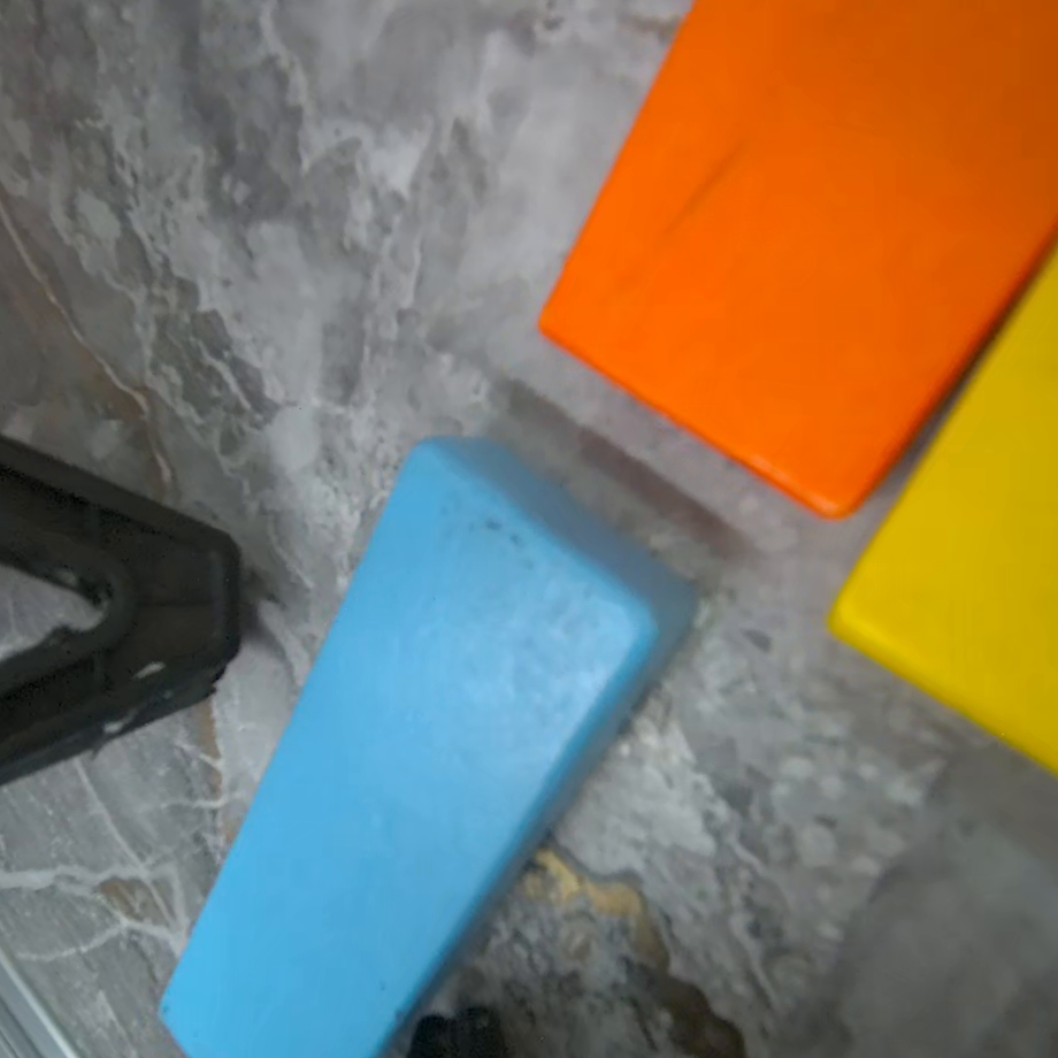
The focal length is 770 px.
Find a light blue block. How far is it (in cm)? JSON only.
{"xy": [510, 625], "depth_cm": 6.8}
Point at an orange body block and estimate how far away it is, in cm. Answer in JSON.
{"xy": [892, 102], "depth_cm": 4.9}
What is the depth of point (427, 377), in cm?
8.6
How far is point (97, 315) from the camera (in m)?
0.112
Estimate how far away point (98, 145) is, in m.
0.106
